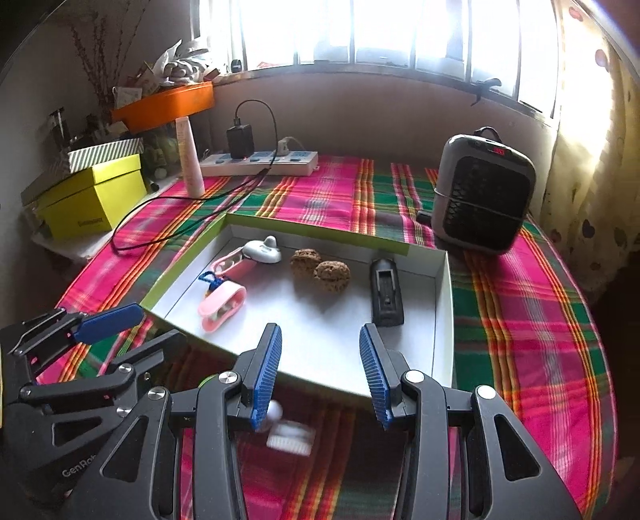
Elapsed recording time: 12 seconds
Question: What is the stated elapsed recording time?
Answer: 12 seconds

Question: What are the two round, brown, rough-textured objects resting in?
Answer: A shallow white-lined box

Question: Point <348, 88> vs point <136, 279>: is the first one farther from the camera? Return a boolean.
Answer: true

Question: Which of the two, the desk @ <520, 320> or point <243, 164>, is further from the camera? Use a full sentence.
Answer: Checking the desk @ <520, 320> against point <243, 164>, the farther from the camera turns out to be point <243, 164>.

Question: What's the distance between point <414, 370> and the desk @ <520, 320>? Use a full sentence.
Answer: The actual distance between point <414, 370> and the desk @ <520, 320> is close to 8.0 inches.

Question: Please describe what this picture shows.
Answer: Black robotic grippers with blue tips are positioned around a table covered with a colourful plaid cloth, on which a shallow box of small objects, a power strip and other items are placed near a window.

